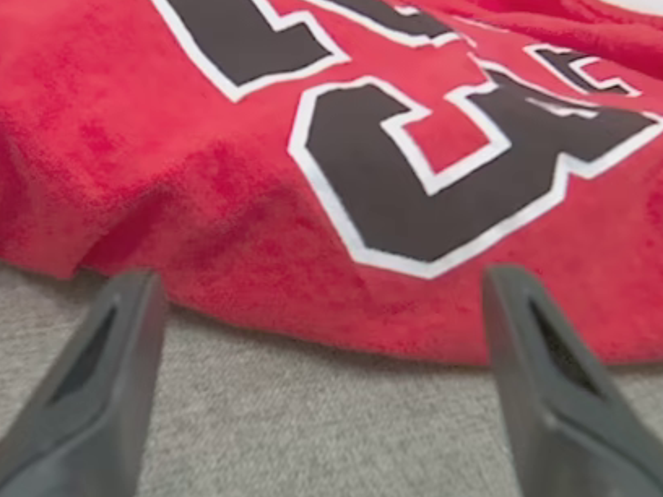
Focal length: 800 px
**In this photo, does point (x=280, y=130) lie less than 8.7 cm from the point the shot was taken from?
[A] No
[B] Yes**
[A]

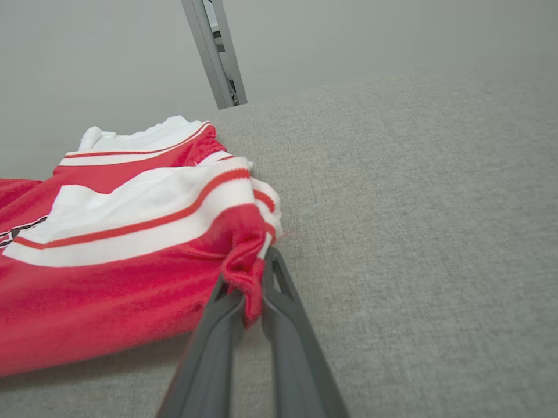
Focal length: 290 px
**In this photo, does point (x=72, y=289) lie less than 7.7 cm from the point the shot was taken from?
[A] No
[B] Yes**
[A]

